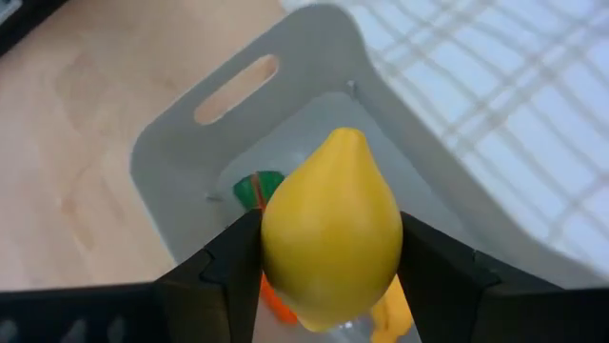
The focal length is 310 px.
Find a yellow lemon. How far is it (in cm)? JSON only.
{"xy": [332, 229], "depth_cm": 7.7}
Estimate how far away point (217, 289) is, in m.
0.060
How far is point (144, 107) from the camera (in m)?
0.255
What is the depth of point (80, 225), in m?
0.244
